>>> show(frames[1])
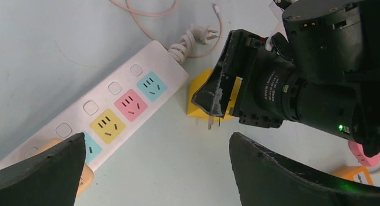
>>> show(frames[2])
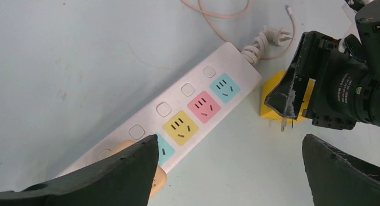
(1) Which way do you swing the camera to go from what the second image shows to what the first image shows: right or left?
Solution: right
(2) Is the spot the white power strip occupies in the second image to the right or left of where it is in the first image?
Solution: right
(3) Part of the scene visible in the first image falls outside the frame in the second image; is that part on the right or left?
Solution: right
